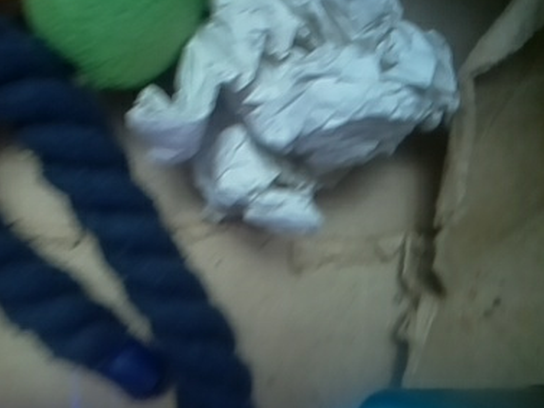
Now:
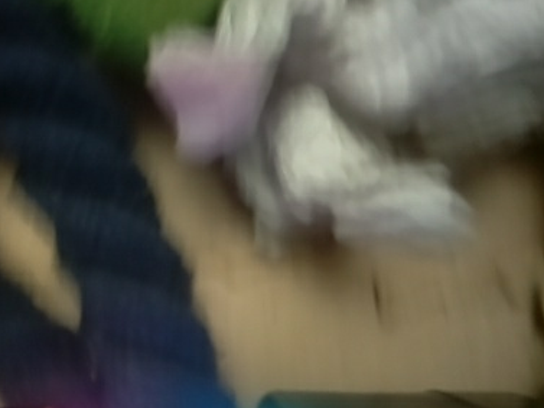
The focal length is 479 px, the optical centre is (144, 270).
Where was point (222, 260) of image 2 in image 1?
[185, 223]
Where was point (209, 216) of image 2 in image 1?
[177, 193]
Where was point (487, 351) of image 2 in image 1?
[362, 289]
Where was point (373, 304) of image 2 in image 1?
[286, 255]
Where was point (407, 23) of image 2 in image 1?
[288, 90]
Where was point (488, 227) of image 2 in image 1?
[373, 203]
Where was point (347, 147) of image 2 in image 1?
[253, 166]
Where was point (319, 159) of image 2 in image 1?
[237, 168]
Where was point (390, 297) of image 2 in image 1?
[298, 251]
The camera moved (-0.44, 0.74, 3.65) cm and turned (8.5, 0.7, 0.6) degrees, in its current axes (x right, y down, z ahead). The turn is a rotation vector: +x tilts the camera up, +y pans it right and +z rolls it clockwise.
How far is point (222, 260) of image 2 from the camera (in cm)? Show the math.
In image 1: (185, 223)
Lens distortion: small
Corrected for the turn = (185, 223) rotated by (-8.5, -0.7, -0.6) degrees = (179, 294)
Shift in x = 179 - 222 = -43 px
Pixels from centre = 179 - 144 = 35 px
Depth = (focal length * move right - pixels from centre * move ahead) / shift = (479 * (-0.44) - 35 * 3.65) / (-43) = (-210.76 - 127.75) / (-43) = -338.51 / (-43) = 7.9 cm
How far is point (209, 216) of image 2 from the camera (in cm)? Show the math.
In image 1: (177, 193)
Lens distortion: small
Corrected for the turn = (177, 193) rotated by (-8.5, -0.7, -0.6) degrees = (170, 264)
Shift in y = 264 - 216 = 48 px
Pixels from centre = 264 - 270 = -6 px
Depth = (focal length * move down - pixels from centre * move ahead) / shift = (479 * 0.74 - (-6) * 3.65) / 48 = (354.46 - (-21.9)) / 48 = 376.36 / 48 = 7.8 cm
